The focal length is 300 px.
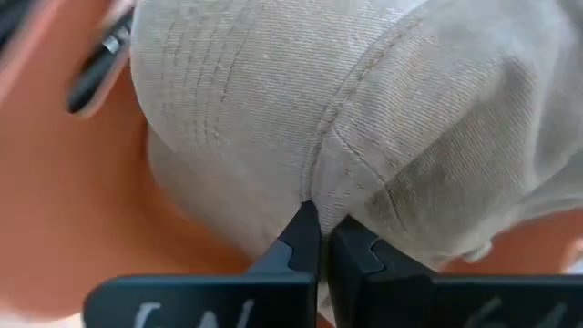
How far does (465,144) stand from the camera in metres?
0.095

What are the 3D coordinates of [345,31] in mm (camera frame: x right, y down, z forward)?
(16, -41, 89)

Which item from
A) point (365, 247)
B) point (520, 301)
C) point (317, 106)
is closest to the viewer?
point (520, 301)

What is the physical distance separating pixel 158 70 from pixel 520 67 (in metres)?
0.123

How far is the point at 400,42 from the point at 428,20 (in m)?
0.012

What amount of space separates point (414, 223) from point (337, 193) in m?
0.036

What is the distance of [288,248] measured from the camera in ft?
0.229

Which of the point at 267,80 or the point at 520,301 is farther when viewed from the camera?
the point at 267,80

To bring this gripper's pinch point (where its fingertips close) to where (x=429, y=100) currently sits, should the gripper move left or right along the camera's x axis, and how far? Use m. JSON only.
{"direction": "right", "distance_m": 0.029}

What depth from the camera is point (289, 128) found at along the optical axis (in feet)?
0.320

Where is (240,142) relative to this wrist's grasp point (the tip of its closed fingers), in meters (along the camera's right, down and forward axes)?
(-0.030, -0.028, 0.001)

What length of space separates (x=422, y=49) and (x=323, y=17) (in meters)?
0.031

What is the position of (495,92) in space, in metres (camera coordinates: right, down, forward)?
(0.061, -0.022, 0.088)

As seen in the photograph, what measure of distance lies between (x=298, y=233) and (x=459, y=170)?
0.199 feet

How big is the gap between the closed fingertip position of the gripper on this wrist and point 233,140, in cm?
4.4

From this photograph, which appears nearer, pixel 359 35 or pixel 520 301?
pixel 520 301

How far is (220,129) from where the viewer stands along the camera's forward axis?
0.367 ft

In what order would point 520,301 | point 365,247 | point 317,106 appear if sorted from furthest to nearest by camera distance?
1. point 317,106
2. point 365,247
3. point 520,301

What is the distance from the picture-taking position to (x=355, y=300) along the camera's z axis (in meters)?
0.064

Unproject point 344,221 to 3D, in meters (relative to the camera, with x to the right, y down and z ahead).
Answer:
(0.015, 0.016, 0.085)

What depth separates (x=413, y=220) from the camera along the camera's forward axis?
0.106m

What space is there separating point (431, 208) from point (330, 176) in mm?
42

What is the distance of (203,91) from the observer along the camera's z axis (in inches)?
4.25

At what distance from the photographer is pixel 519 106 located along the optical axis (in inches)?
3.53

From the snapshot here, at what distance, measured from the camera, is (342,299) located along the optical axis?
0.249 feet

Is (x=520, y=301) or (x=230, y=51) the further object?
(x=230, y=51)
